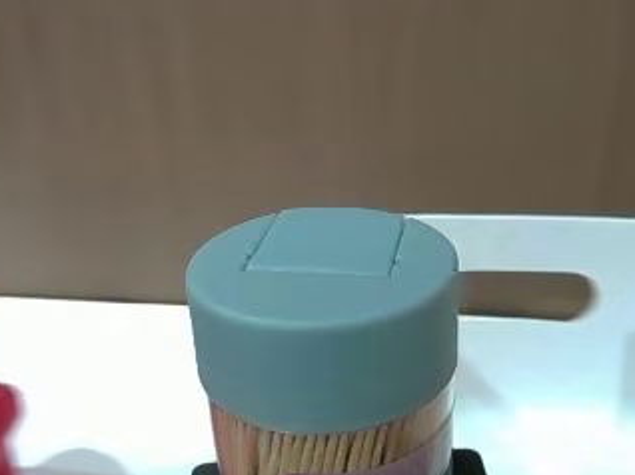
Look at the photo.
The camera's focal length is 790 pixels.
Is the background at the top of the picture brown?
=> Yes, it is brown.
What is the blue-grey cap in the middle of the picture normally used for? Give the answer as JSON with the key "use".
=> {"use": "closing the container"}
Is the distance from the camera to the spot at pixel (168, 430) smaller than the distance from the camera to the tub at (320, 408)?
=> No.
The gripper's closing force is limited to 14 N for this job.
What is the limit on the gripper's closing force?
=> 14 N
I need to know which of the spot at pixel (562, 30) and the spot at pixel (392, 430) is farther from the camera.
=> The spot at pixel (562, 30).
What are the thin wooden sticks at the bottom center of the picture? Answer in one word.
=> Toothpicks
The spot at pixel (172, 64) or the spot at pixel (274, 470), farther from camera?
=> The spot at pixel (172, 64).
